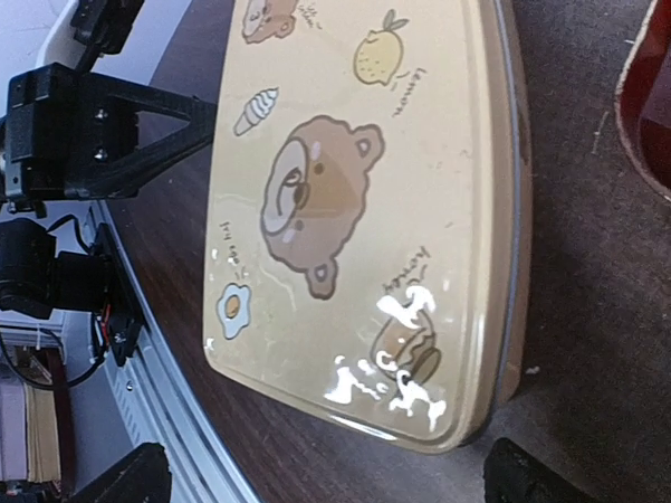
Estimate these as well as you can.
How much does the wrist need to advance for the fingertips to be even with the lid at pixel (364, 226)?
3.3 centimetres
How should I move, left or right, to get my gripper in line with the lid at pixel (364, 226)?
right
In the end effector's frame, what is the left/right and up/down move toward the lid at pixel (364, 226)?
right: 1.0 centimetres, then up: 5.7 centimetres
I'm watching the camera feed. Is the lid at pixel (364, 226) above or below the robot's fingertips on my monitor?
above
